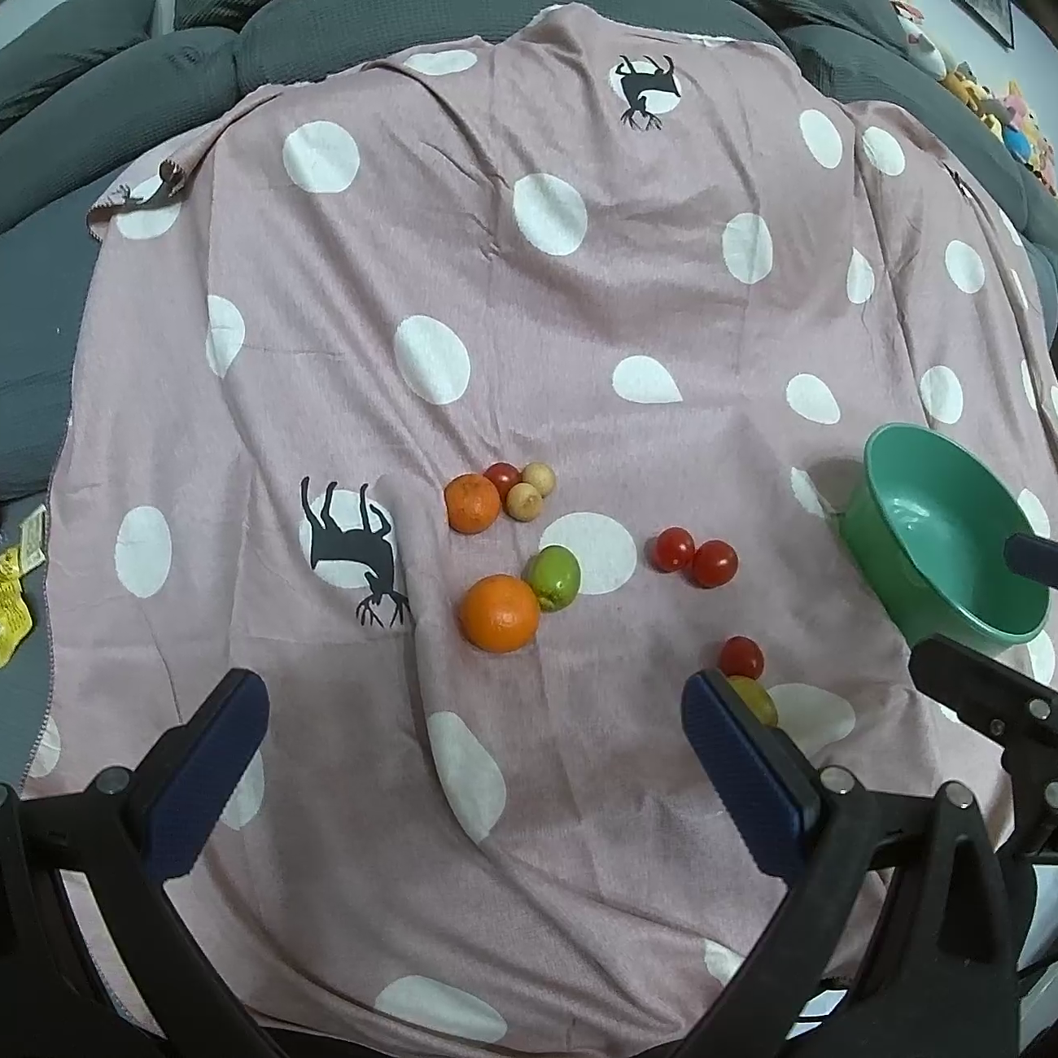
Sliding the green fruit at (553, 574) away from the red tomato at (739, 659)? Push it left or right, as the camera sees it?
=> left
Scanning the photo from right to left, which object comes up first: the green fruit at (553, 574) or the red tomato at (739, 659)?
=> the red tomato
